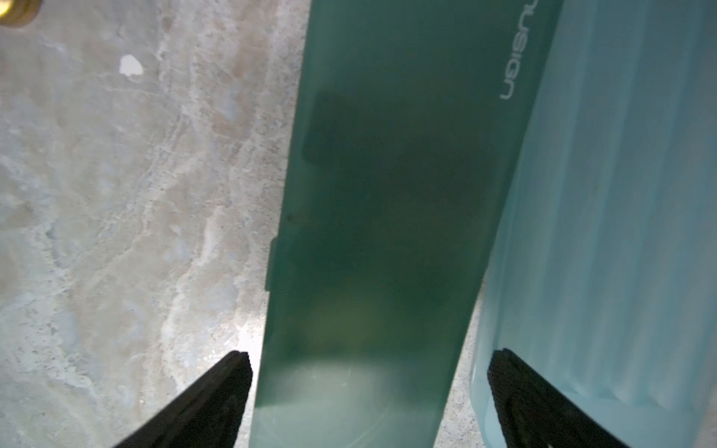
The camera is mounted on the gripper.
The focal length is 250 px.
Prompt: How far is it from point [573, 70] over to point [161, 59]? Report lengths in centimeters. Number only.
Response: 15.7

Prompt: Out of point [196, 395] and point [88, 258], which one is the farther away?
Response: point [88, 258]

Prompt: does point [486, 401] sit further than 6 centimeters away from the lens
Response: Yes

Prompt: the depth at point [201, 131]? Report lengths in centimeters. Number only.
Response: 10.2

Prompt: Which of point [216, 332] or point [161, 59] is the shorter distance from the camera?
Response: point [161, 59]

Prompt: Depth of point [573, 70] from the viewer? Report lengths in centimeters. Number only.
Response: 9.4

